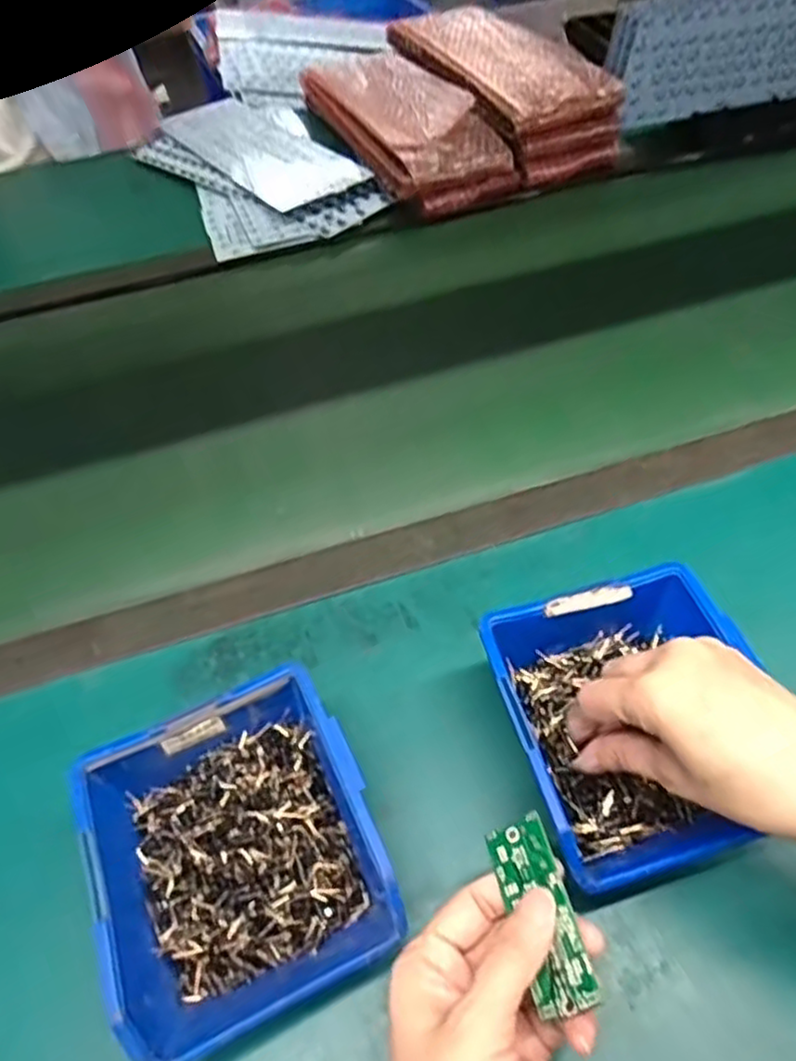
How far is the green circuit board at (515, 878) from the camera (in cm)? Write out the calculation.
Opposite edges: (511, 825), (572, 1017)
Physical span: about 7.8 cm
Apparent span = sqrt((572 - 511)^2 + (1017 - 825)^2) = 201 px
Focal length: about 690 px
Distance = focal length * physical span / apparent span = 690 * 7.8 / 201 = 26.8 cm
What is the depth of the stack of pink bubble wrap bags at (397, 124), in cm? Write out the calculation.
Opposite edges: (349, 57), (486, 204)
Physical span: about 23.6 cm
Apparent span = sqrt((486 - 349)^2 + (204 - 57)^2) = 201 px
Distance = focal length * physical span / apparent span = 690 * 23.6 / 201 = 81.0 cm
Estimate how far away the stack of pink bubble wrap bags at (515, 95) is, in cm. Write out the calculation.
Opposite edges: (454, 9), (603, 169)
Physical span: about 26.3 cm
Apparent span = sqrt((603 - 454)^2 + (169 - 9)^2) = 219 px
Distance = focal length * physical span / apparent span = 690 * 26.3 / 219 = 82.9 cm
